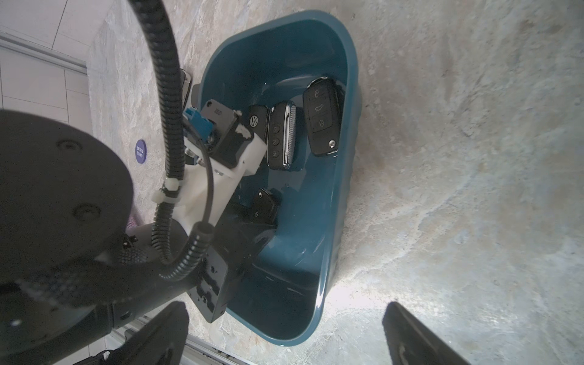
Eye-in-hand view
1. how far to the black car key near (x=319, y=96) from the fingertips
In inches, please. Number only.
6.6
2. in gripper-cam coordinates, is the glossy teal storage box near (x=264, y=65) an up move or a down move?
up
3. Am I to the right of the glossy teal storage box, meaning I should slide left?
Yes.
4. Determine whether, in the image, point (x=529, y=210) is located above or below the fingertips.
Above.
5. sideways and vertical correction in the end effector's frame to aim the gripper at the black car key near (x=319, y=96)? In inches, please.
1.3 to the right; 3.0 up
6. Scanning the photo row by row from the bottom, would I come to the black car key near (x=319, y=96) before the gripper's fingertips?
No.
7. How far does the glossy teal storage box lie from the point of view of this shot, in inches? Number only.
8.4
